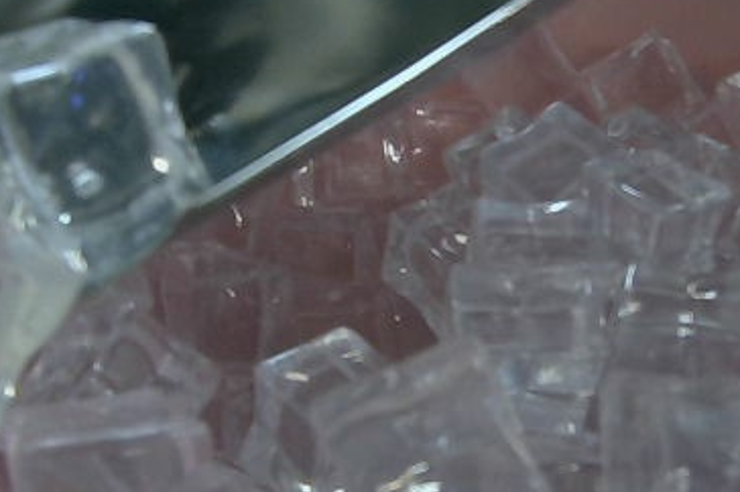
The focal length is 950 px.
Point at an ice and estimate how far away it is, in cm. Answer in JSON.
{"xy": [59, 106], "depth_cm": 12.9}
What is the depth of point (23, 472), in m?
0.117
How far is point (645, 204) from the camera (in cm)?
17.8
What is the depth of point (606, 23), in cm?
23.4
